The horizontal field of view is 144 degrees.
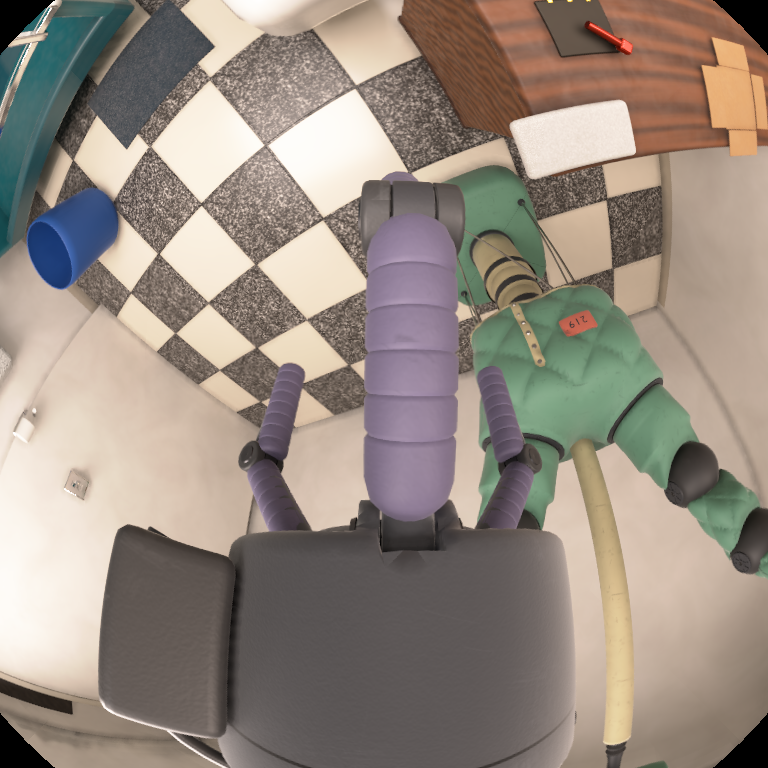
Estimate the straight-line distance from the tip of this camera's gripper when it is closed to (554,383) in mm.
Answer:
413

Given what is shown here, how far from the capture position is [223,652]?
29mm

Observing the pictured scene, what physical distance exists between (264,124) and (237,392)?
1.726 meters

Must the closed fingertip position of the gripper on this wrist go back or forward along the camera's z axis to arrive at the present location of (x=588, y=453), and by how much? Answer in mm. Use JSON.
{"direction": "forward", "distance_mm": 361}

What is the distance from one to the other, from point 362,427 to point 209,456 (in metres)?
1.121

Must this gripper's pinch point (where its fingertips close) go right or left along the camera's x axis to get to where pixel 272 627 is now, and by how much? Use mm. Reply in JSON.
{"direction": "left", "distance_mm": 20}

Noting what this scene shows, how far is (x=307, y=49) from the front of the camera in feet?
1.826

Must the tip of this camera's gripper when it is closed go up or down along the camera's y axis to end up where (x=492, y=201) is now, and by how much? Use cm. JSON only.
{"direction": "up", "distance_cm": 59.5}

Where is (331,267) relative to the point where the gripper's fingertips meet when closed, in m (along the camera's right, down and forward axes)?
(-0.242, -0.502, 1.169)

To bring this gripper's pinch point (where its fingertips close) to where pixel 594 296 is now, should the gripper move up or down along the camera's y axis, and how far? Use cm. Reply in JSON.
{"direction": "up", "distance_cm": 14.3}

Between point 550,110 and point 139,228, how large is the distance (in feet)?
5.490

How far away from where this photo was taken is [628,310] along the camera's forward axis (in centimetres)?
137.7

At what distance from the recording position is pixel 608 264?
1.176m

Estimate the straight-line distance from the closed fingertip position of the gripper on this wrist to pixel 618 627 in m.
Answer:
0.589

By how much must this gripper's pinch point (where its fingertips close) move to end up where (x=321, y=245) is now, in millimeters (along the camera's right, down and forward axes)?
(-275, -575, 1081)

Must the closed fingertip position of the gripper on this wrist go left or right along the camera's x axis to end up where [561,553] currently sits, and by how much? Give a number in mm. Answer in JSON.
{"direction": "right", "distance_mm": 29}

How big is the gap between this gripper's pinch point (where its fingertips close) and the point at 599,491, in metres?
0.546

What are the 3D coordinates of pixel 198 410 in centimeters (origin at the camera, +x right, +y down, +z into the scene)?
(-133.0, 19.0, 190.4)

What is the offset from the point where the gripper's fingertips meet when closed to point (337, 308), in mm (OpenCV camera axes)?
(-236, -352, 1351)

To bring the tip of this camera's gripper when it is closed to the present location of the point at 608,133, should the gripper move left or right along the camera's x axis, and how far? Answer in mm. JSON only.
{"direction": "right", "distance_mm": 336}
